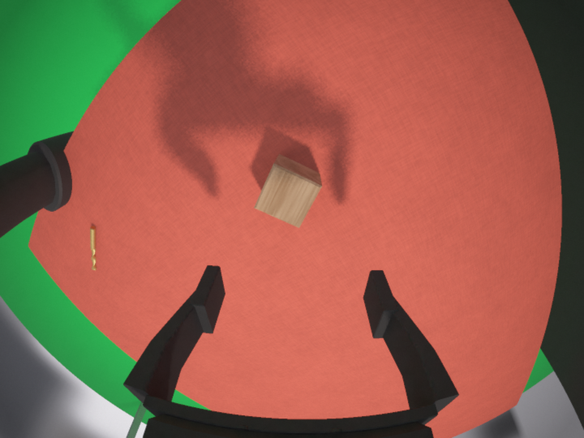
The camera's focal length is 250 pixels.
### Distance from the block seen at [289, 191] to the point at [188, 261]? (Unit: metres)
0.145 metres

### Which of the point at [253, 288] and the block seen at [289, 191] is at the greater distance from the camera?
The point at [253, 288]

### Quick one: the point at [461, 273] or the point at [454, 184], which is farther out from the camera?
The point at [461, 273]

